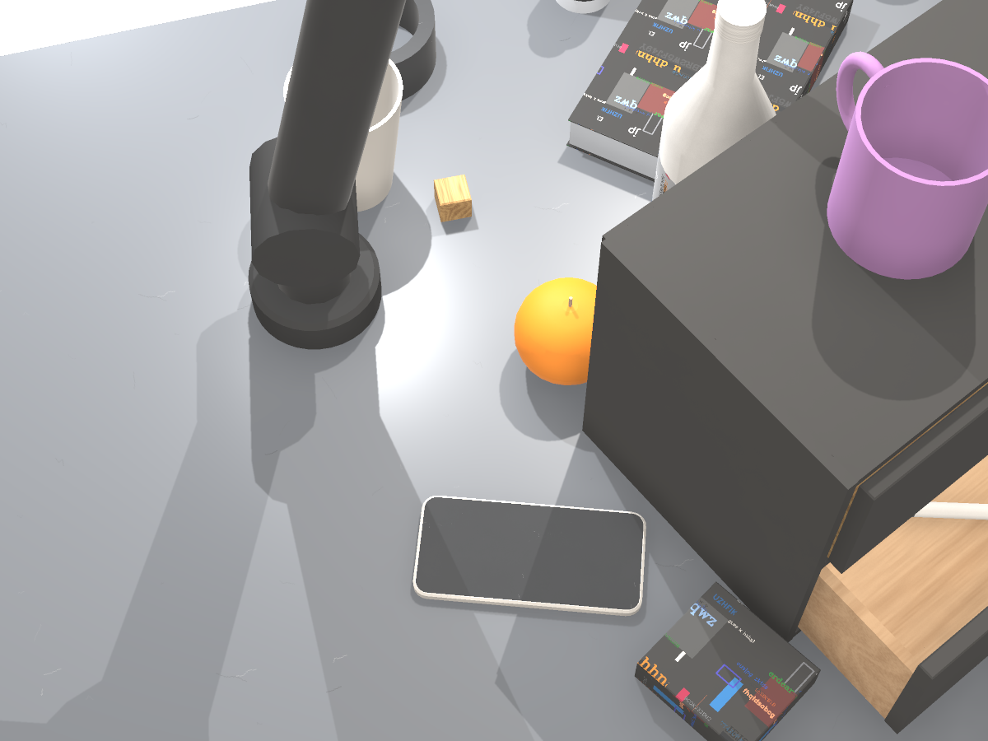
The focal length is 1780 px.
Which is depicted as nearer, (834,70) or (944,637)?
(944,637)

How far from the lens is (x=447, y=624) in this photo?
1214 mm

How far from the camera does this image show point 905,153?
109.3 centimetres

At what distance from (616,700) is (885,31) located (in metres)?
0.62

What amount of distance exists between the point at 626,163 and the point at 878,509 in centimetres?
45.6

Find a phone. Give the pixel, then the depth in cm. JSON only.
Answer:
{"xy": [530, 556], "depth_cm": 123.0}

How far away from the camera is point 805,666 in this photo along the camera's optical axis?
1171 millimetres

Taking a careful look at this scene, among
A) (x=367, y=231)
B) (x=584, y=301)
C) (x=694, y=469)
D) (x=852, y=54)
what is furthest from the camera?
(x=367, y=231)

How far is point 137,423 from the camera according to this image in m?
1.29

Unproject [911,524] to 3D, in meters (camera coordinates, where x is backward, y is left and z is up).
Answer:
(-1.240, -0.290, -0.107)

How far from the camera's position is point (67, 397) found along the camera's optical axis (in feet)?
4.26

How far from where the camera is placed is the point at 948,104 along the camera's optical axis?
104.3 centimetres

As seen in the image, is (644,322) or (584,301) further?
(584,301)

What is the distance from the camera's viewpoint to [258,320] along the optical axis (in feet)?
4.37

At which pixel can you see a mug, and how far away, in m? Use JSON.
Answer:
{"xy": [920, 141], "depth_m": 1.080}

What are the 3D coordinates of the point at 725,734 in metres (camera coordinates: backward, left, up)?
(-1.149, -0.149, -0.235)

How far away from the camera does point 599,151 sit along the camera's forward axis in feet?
4.59

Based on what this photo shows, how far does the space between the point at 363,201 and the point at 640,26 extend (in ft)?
0.88

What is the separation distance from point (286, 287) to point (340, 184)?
140 millimetres
